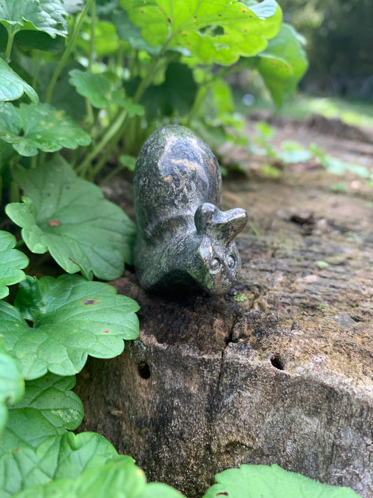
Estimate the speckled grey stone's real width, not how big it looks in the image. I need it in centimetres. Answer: 3.7 cm
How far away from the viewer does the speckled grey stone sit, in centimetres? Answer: 23.1 cm
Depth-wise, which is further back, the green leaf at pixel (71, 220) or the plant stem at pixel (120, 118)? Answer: the plant stem
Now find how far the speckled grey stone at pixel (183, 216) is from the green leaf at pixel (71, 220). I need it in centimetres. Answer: 5.3 cm
